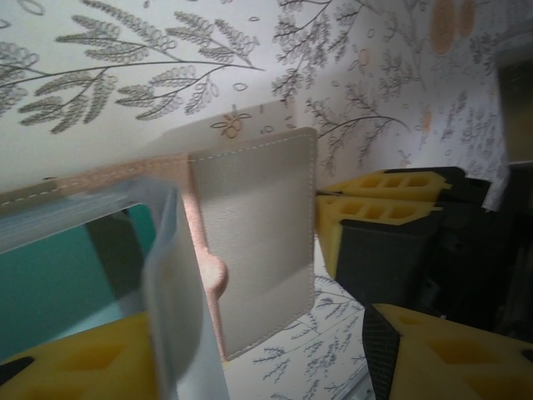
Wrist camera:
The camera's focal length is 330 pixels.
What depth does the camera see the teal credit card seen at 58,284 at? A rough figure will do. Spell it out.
Ten centimetres
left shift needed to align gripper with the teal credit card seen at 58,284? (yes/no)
Yes
